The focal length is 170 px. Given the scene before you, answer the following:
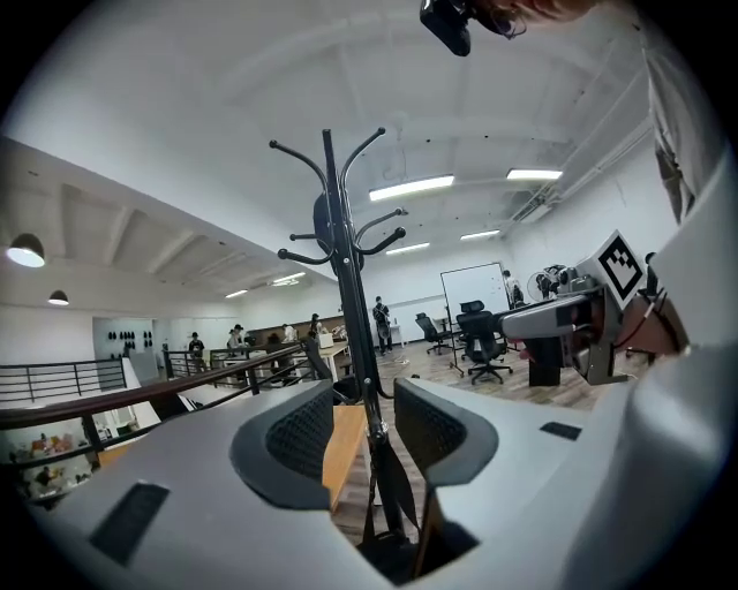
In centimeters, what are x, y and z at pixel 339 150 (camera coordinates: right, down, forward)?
(-39.3, -211.0, 208.8)

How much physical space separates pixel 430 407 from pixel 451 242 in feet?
19.319

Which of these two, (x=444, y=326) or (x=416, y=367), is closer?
(x=416, y=367)

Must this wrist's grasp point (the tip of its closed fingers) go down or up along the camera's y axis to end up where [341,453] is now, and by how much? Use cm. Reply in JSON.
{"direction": "down", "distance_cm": 50.0}

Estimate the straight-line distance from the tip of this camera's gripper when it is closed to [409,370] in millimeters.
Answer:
3668

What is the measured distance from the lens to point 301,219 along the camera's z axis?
2.924 metres

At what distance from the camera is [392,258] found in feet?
17.466

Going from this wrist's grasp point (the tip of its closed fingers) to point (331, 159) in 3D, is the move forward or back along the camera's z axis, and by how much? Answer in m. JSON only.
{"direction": "forward", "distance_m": 0.296}

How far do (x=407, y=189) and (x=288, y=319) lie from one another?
16.184ft

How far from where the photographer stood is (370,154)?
2.252 metres

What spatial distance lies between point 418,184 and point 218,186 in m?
2.336

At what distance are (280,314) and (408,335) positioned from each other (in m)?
4.098

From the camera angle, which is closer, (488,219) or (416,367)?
(416,367)

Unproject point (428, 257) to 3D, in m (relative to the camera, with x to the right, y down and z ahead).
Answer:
(1.898, -1.153, 5.117)

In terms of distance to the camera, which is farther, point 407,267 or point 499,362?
point 407,267

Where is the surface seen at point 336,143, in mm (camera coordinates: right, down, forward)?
(-428, -2134, 1968)

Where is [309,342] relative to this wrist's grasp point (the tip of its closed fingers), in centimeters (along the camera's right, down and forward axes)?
(-66.7, 50.2, 180.9)

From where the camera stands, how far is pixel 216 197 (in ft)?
3.824

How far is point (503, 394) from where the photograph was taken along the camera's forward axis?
1633 mm

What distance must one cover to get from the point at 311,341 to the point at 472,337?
2074 mm

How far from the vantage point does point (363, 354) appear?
336mm

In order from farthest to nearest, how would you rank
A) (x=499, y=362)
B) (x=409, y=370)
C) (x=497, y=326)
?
(x=409, y=370)
(x=499, y=362)
(x=497, y=326)

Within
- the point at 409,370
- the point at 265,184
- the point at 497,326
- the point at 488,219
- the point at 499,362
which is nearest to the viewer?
the point at 497,326

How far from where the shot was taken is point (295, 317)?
528.1cm

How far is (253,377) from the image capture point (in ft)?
4.349

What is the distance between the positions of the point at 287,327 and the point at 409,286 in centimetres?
409.2

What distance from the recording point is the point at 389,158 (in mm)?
2358
